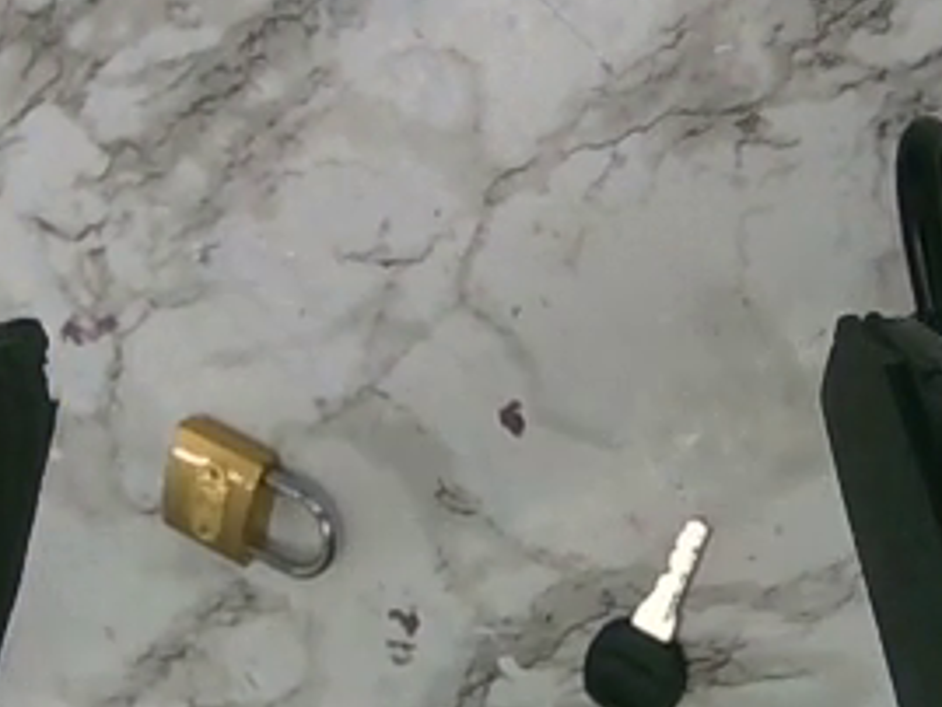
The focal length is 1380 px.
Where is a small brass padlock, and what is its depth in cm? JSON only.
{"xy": [222, 481], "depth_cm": 39.9}
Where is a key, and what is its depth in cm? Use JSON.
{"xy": [635, 666], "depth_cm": 35.9}
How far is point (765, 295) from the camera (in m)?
0.322
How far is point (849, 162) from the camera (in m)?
0.306
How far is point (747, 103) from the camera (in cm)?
31.3
